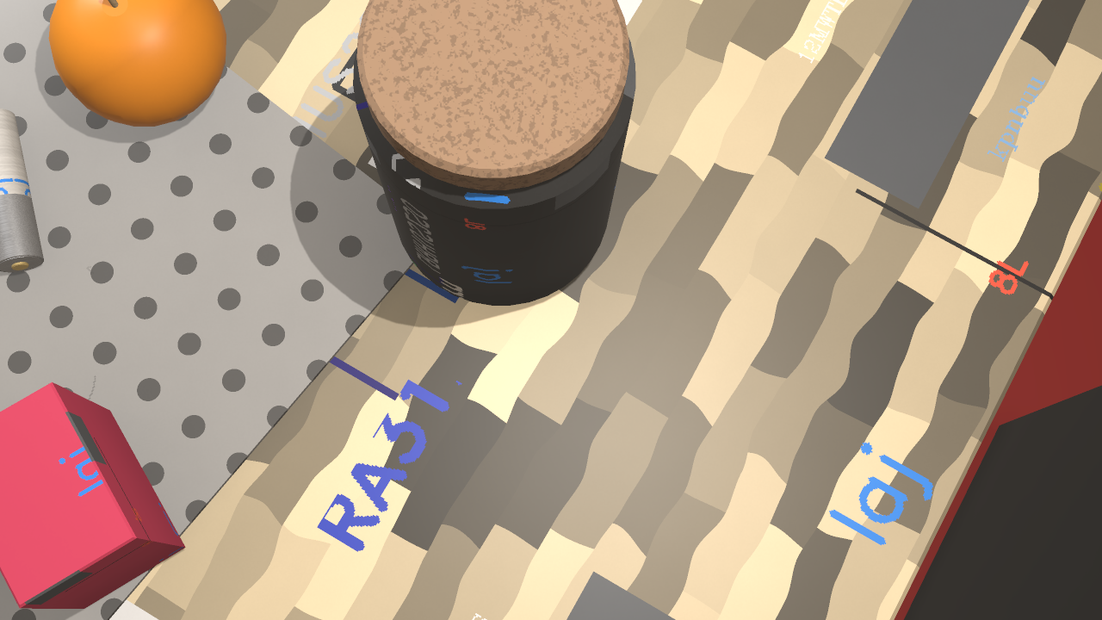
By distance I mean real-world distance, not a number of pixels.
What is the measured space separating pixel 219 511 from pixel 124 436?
0.05 m

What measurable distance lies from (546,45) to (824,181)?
0.636 ft

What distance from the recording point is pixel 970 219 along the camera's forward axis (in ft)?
1.71

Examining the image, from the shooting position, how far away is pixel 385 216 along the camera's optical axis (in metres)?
0.51

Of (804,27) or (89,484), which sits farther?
(804,27)

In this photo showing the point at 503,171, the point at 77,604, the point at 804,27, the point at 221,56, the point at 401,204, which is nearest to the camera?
the point at 503,171

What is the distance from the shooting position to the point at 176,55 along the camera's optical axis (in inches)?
18.56

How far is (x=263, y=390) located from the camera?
494 millimetres

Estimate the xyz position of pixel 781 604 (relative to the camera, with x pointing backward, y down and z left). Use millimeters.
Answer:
(-481, 115, -89)

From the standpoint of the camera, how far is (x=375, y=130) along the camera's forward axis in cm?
38.1

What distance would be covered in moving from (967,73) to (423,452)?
0.28 m

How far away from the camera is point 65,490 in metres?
0.42

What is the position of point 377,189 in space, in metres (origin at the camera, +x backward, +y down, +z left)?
(-0.515, -0.050, 0.072)

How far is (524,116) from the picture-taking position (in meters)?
0.36

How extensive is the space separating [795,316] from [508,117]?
0.631 ft

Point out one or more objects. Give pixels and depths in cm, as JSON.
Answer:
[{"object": "box", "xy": [74, 504], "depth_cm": 41.9}]

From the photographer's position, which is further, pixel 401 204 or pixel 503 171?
pixel 401 204

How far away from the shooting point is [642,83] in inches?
20.91
